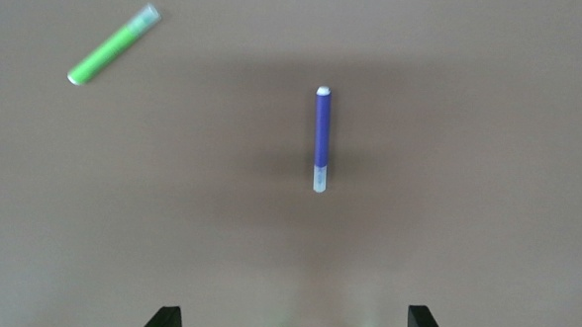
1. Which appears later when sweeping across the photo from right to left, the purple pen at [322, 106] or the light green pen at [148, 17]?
The light green pen.
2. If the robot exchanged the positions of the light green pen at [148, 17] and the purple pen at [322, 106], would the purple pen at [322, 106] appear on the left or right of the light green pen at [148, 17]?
Left.
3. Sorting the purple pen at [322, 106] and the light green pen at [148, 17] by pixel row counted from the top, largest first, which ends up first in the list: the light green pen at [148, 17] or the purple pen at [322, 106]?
The purple pen.
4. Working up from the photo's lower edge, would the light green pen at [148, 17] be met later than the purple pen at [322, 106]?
Yes.
